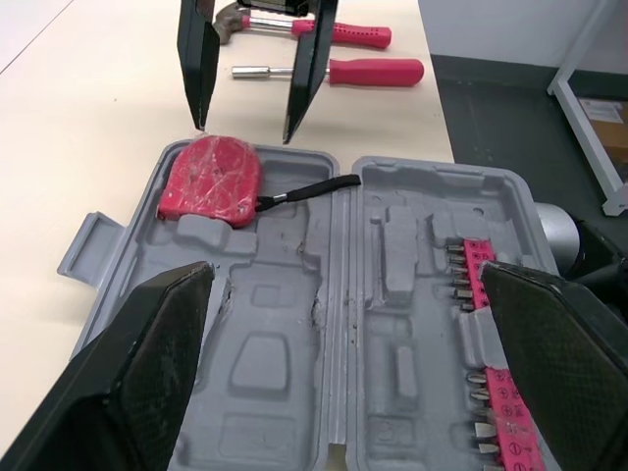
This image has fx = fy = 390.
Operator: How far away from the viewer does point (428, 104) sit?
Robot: Around 13.7 inches
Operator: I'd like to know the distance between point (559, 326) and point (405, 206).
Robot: Around 7.6 inches
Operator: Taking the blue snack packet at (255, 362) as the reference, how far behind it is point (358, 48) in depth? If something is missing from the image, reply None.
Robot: None
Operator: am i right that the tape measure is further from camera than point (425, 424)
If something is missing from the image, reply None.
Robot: Yes
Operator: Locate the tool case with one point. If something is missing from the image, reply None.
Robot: (286, 377)
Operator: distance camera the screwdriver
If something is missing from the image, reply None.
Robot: Around 13.7 inches
